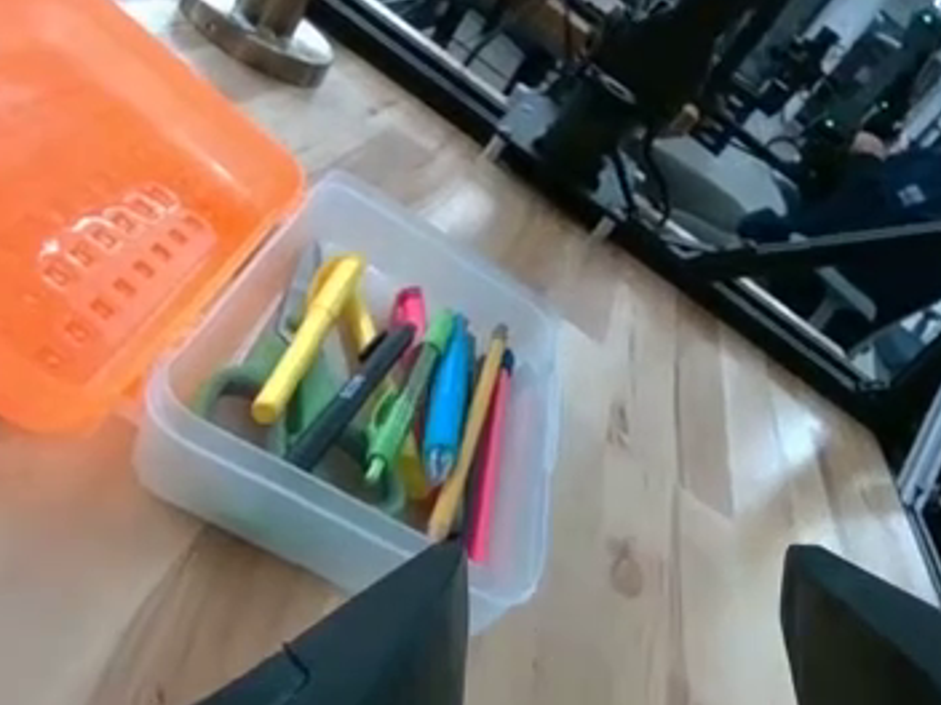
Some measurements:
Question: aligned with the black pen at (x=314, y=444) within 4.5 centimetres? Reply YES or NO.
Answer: NO

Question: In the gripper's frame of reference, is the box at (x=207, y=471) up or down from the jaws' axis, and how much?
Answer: 3.5 centimetres down

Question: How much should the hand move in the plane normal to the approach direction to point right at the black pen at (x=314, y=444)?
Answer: 9.1 centimetres to the left, 4.3 centimetres down

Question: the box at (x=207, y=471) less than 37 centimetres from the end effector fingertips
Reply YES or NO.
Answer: YES

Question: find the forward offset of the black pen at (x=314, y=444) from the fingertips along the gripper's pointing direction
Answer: 17.0 centimetres

